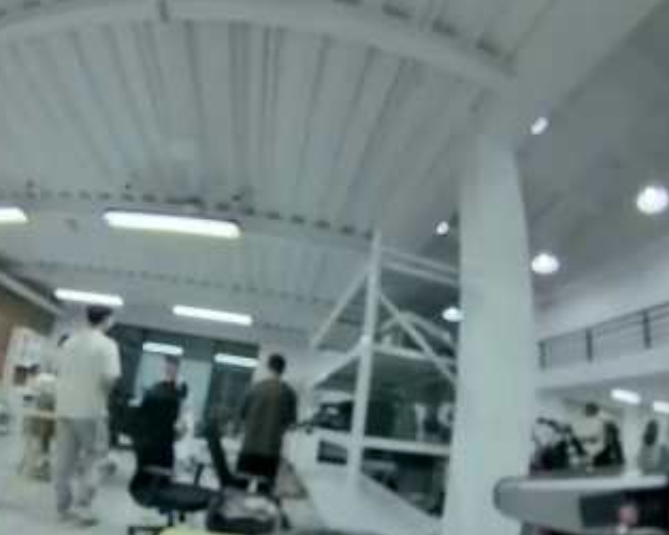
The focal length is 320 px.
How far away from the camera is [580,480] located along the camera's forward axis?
0.418 feet

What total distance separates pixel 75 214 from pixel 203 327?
9.402 feet

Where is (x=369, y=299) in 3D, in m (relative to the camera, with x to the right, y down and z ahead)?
(0.159, 0.140, 1.452)

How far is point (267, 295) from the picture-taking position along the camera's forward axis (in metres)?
4.864

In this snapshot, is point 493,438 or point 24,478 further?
point 24,478

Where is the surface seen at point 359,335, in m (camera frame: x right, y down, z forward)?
(0.210, 0.563, 2.657)

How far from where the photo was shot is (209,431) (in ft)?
5.049

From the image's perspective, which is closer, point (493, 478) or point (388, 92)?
point (493, 478)

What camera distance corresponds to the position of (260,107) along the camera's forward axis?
2.075 meters

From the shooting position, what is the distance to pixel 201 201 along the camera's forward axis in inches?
94.28

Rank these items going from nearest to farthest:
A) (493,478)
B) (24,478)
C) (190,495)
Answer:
(493,478)
(190,495)
(24,478)

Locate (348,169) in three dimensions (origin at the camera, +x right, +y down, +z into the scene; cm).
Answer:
(10.5, -74.0, 250.3)

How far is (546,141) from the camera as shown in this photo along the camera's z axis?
199.5 cm

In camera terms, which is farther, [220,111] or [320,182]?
[320,182]

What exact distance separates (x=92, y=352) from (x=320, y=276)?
2779 mm

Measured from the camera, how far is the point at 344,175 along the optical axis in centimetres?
257.6

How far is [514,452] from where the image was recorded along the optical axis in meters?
1.037

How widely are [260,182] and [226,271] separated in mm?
1966

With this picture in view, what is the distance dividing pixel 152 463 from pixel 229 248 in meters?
2.576

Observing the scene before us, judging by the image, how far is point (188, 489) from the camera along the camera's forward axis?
1.664m

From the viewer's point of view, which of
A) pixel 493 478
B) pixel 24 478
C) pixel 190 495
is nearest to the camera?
pixel 493 478

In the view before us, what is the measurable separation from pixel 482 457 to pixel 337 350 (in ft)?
7.415

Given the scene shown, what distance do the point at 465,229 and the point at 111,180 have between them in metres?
2.933
